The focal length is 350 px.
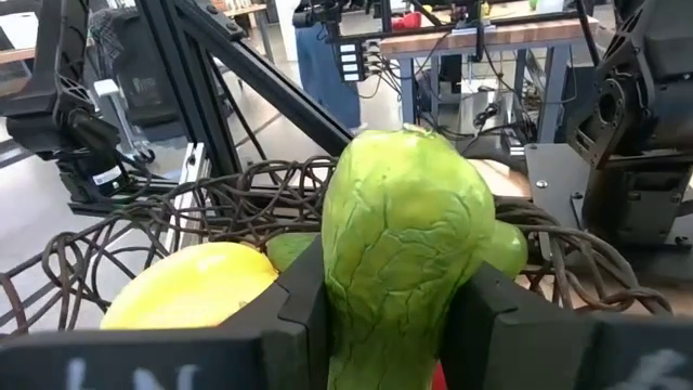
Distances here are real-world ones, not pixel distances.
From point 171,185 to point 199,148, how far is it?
0.180 meters

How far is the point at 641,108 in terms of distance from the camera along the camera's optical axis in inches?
7.99

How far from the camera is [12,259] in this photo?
1.960 m

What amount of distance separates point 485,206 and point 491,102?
108.18 inches

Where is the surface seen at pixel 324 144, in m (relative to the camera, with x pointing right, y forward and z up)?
(-0.021, 0.312, 0.045)

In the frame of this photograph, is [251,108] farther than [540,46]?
Yes

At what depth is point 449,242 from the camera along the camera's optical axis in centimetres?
7.3

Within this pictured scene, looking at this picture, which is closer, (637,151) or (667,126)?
(667,126)

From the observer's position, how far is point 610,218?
253 millimetres

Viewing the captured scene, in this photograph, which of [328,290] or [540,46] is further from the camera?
[540,46]

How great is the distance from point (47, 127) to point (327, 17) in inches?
53.47

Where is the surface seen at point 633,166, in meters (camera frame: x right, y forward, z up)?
(0.192, 0.229, 0.019)

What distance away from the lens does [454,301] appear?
3.16 inches

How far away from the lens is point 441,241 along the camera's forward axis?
2.85 inches

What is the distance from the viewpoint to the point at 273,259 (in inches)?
9.09

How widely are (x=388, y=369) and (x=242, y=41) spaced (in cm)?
29.3

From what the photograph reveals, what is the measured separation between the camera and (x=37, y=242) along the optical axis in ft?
6.874

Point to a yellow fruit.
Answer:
[191,284]
